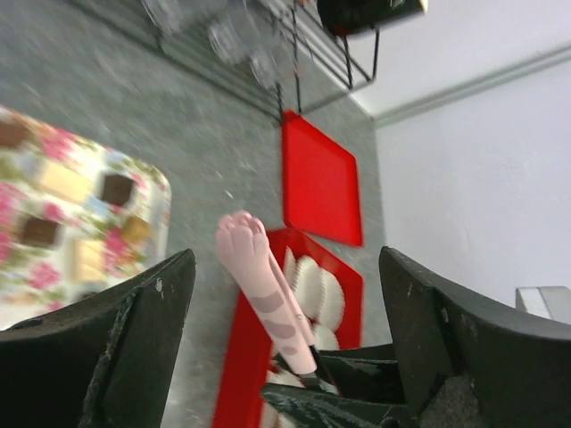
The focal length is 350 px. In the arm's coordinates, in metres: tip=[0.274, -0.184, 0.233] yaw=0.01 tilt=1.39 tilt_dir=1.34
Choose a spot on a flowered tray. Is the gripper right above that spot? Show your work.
Flowered tray: at (40, 283)
Going straight down, the gripper lands at: (72, 304)
Gap right in the image: about -0.027 m
Gap up in the image: about 0.012 m
Image right, in the arm's axes = (cos(yaw), sin(yaw)) = (cos(0.01), sin(0.01)) = (1.000, 0.010)
Image up, in the arm's axes = (-sin(yaw), cos(yaw)) = (-0.010, 1.000)
Move = gap right * image right + gap up * image up = -0.027 * (1.000, 0.010) + 0.012 * (-0.010, 1.000) = (-0.027, 0.012) m
Target = tip + move = (0.274, -0.184) + (-0.027, 0.012) = (0.247, -0.172) m
Distance to move = sqrt((-0.027)^2 + 0.012^2) = 0.030 m
Lined up (within 0.02 m)? 0.030 >= 0.02, so no
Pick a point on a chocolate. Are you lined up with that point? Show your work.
Chocolate: at (118, 186)
Going straight down, the gripper lands at: (72, 304)
Gap right in the image: about 0.010 m
Gap up in the image: about 0.103 m
Image right, in the arm's axes = (cos(yaw), sin(yaw)) = (cos(0.01), sin(0.01)) = (1.000, 0.010)
Image up, in the arm's axes = (-sin(yaw), cos(yaw)) = (-0.010, 1.000)
Move = gap right * image right + gap up * image up = 0.010 * (1.000, 0.010) + 0.103 * (-0.010, 1.000) = (0.009, 0.103) m
Target = tip + move = (0.274, -0.184) + (0.009, 0.103) = (0.283, -0.081) m
Distance to move = sqrt(0.009^2 + 0.103^2) = 0.103 m
Lined up (within 0.02 m)? 0.103 >= 0.02, so no
